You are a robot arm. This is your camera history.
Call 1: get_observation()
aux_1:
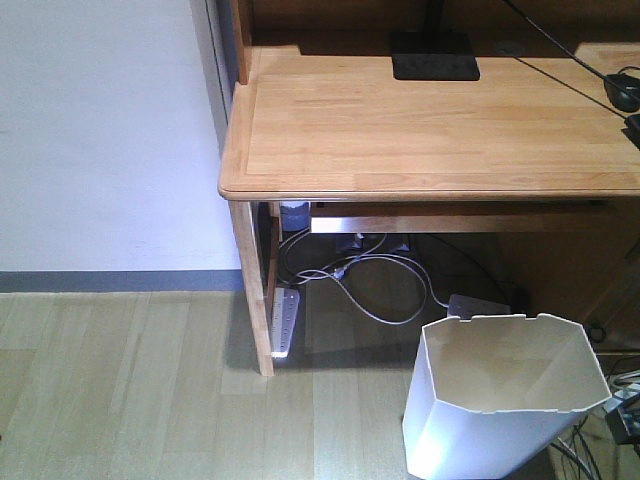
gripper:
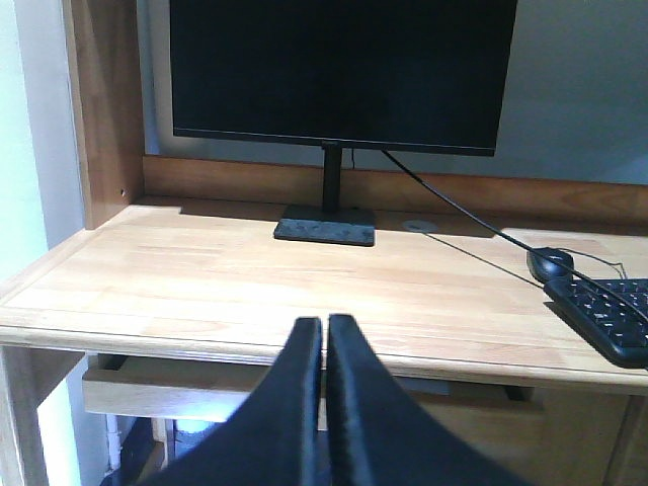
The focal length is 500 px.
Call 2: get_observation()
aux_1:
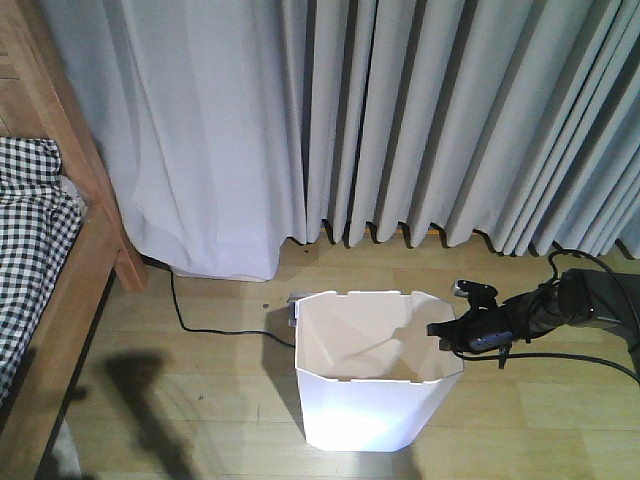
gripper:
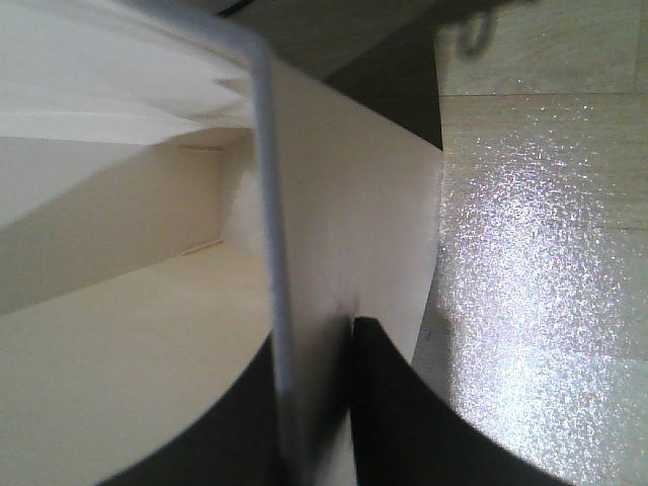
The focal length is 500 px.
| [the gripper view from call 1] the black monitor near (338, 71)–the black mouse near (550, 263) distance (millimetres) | 453 |
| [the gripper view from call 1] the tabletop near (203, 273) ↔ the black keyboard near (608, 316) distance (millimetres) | 526 |
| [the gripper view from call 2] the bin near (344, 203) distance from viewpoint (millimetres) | 115 |
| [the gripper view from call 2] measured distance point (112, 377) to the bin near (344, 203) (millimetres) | 247 |
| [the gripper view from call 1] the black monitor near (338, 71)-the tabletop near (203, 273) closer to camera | tabletop |
